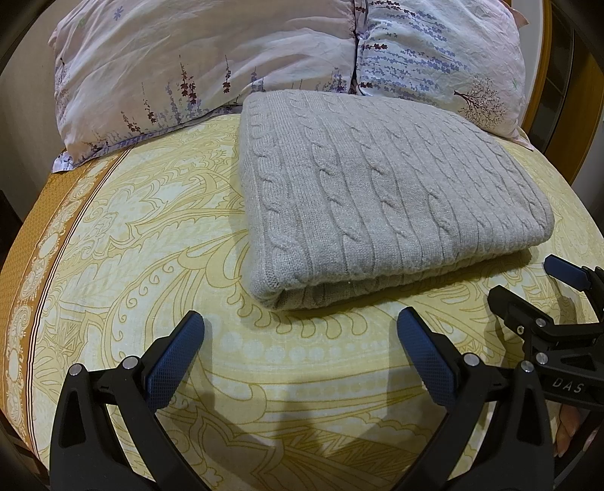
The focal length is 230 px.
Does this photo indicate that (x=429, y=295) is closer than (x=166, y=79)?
Yes

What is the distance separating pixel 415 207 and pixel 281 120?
0.095 meters

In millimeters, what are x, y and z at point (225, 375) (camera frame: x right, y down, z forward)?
(-35, 60, 92)

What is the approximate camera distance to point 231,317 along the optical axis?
0.110m

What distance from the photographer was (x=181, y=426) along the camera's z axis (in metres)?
0.074

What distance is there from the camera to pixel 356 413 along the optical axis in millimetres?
82

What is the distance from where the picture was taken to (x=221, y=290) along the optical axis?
11.9 centimetres

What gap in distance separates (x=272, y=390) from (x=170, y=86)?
13.25 inches

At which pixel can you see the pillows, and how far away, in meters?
[211,64], 0.216 meters

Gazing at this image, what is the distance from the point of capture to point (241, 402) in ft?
0.281

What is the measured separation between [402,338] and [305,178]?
0.090 meters

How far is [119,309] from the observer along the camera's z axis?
0.349ft

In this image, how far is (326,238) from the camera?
0.090 meters

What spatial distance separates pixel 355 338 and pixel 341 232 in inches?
2.02

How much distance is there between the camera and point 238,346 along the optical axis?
0.100 metres

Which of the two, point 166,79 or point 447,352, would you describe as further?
point 166,79

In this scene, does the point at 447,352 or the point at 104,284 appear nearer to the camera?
the point at 447,352

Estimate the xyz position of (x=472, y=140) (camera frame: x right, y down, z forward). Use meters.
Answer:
(0.158, -0.097, 0.156)
